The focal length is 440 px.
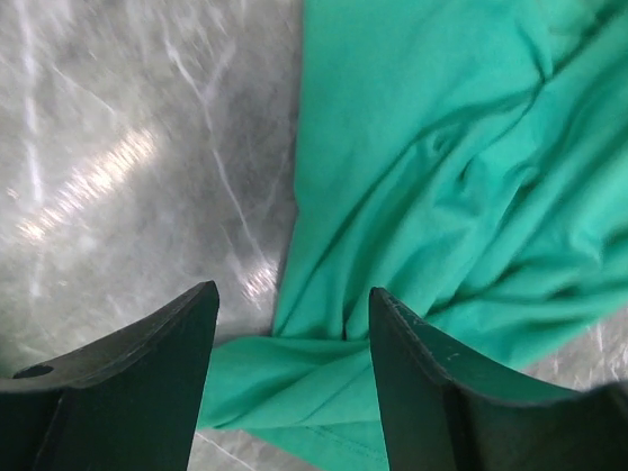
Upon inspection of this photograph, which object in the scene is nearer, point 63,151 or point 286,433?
point 63,151

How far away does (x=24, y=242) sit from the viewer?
0.189 m

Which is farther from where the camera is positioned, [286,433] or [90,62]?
[286,433]

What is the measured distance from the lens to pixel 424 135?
207 mm

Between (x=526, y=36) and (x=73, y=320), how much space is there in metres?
0.248

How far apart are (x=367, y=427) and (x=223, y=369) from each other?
0.078 metres

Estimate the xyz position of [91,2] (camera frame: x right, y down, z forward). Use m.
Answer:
(-0.090, -0.094, 0.177)

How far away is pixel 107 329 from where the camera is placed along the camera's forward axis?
0.206 meters

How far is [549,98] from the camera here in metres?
0.220

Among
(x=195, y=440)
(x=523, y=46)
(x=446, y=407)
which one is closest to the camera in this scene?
(x=446, y=407)

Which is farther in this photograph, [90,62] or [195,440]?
[195,440]

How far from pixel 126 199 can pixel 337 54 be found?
113 mm

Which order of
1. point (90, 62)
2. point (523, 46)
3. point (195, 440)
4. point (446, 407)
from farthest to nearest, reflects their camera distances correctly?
1. point (195, 440)
2. point (523, 46)
3. point (90, 62)
4. point (446, 407)

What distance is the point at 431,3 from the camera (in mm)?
196

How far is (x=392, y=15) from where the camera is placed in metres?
0.195

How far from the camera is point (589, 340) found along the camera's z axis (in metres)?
0.289

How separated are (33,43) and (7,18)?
0.038 feet

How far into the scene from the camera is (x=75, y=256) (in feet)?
0.642

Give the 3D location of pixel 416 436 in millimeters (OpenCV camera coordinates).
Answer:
(19, 38, 82)

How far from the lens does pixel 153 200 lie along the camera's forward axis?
7.86 inches

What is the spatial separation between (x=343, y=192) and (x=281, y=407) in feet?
0.345

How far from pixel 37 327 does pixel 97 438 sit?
160mm

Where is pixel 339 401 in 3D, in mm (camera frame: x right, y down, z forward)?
(12, 78, 205)
